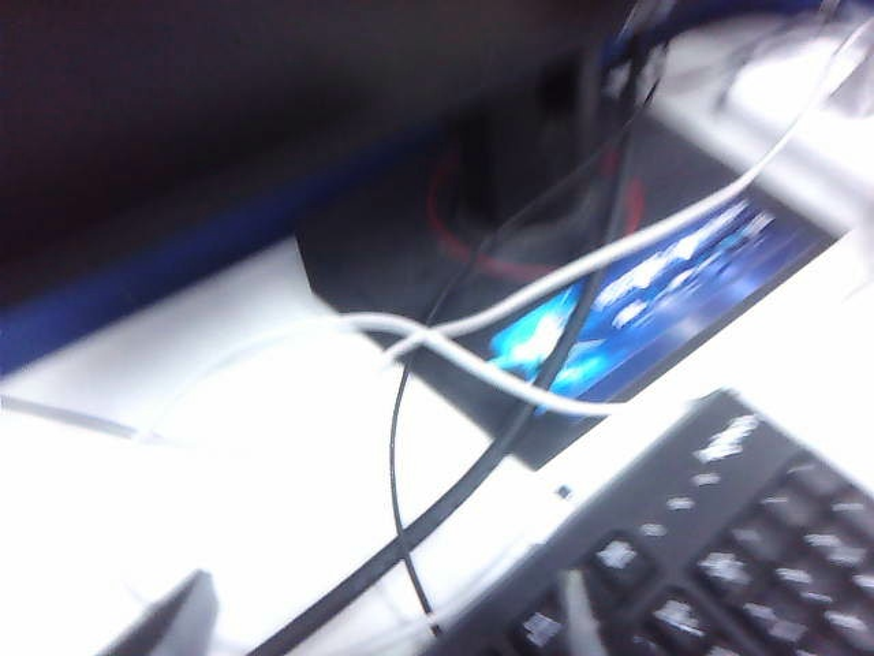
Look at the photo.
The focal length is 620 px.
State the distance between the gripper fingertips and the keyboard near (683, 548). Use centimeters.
16.7
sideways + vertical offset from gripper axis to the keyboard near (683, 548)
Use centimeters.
right by 9.4 and down by 10.0
